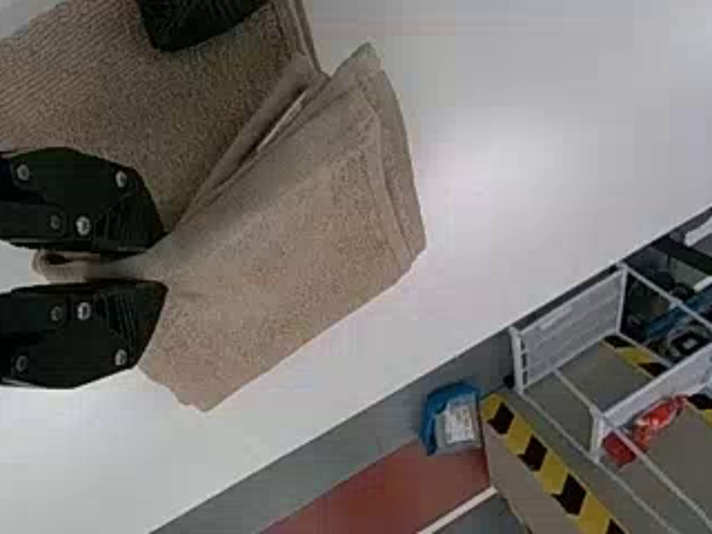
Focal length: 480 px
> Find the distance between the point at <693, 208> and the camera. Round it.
About 52 cm.
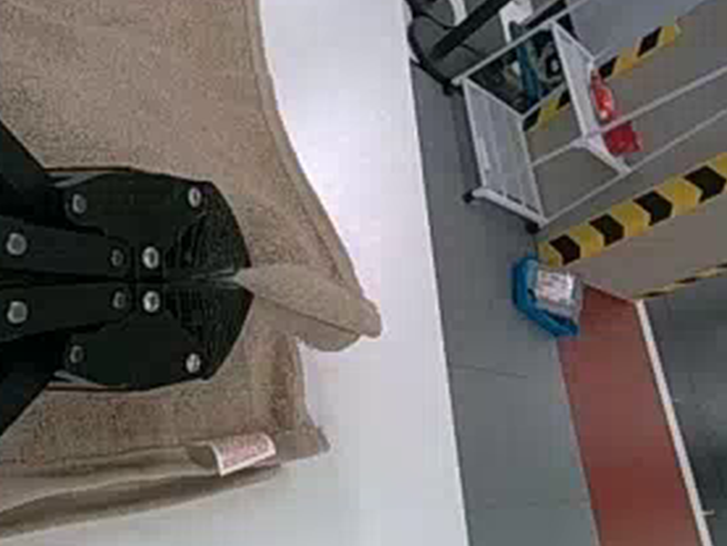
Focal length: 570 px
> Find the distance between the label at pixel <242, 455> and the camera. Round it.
About 27 cm.
